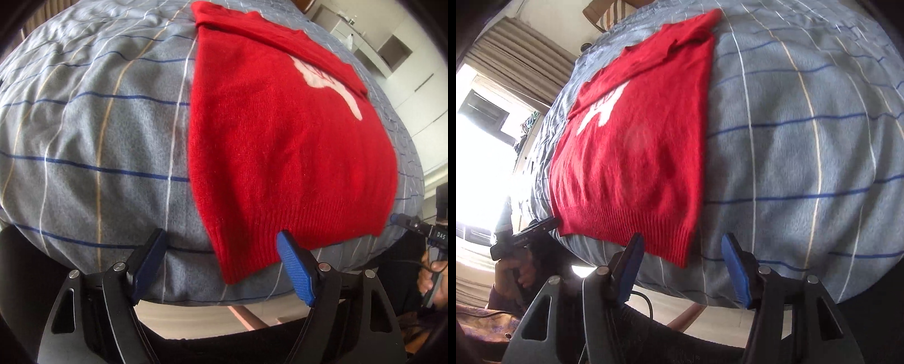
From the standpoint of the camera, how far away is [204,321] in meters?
0.660

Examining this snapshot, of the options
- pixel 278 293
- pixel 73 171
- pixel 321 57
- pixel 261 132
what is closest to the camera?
pixel 73 171

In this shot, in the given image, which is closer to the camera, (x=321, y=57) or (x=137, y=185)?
(x=137, y=185)

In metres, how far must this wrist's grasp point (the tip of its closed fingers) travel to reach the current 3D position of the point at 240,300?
0.071

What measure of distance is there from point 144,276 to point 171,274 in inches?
1.37

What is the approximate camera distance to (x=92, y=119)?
0.280ft

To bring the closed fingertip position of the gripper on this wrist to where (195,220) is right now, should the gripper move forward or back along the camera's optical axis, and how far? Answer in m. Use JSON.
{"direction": "back", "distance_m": 0.025}

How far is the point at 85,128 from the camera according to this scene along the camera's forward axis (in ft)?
0.275

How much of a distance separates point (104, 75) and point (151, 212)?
11.6 cm

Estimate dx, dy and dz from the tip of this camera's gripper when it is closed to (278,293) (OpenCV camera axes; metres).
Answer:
(0.057, 0.071, 0.009)

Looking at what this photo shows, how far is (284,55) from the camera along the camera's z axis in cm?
16.4

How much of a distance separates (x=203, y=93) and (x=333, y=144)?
126 mm

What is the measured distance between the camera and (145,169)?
97 mm

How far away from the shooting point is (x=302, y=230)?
0.405 feet

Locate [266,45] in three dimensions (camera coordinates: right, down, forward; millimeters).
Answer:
(59, -183, 163)

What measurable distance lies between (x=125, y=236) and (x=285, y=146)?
12.7 cm

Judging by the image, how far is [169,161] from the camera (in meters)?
0.101

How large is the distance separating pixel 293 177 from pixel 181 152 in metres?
0.081

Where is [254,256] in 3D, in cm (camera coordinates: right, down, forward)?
(2.5, 5.2, 11.8)

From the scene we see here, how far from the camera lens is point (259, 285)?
0.132 metres

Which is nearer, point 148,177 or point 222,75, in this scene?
point 148,177

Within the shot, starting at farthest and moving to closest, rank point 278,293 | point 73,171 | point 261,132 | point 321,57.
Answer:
point 321,57, point 278,293, point 261,132, point 73,171

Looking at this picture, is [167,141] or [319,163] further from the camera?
[319,163]

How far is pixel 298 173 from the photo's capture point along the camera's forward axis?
12.1 cm

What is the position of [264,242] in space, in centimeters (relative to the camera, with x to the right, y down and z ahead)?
(3.1, 4.1, 11.8)

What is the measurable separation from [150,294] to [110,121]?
0.398ft

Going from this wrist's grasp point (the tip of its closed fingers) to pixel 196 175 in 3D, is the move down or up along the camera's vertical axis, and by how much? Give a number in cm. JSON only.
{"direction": "up", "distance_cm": 4.2}
